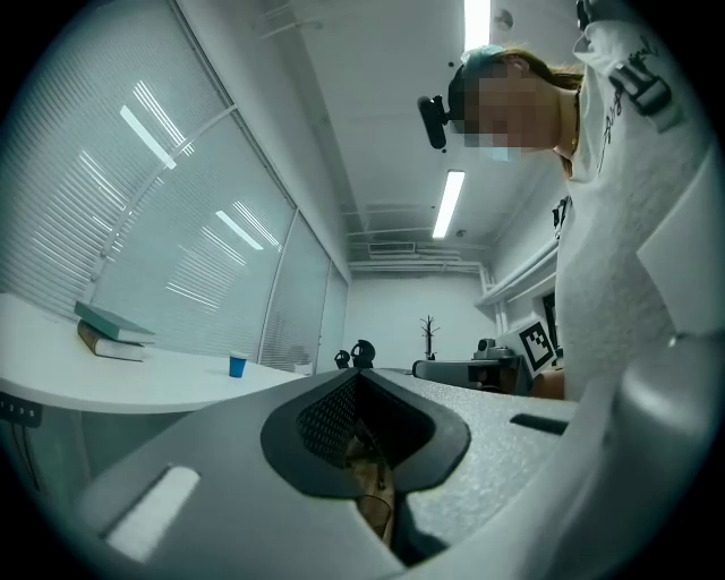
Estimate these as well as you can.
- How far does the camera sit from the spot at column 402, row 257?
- About 3.68 m
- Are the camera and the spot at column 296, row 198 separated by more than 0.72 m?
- Yes
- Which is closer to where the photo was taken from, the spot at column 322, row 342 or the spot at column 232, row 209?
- The spot at column 232, row 209
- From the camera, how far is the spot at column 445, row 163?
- About 2.10 m
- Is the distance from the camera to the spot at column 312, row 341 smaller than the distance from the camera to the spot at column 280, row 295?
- No
